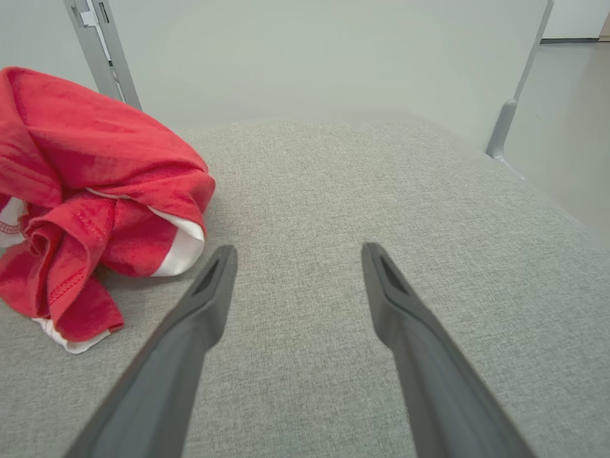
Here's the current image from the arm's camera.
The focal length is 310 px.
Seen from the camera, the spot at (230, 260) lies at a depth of 3.9 inches.
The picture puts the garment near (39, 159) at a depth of 6.0 inches.
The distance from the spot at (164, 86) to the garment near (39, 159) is 24.2 inches.
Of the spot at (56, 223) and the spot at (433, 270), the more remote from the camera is the spot at (433, 270).
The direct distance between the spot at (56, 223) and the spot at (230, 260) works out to 4.6 inches.
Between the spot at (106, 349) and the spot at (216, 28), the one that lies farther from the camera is the spot at (216, 28).
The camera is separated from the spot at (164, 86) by 26.4 inches.
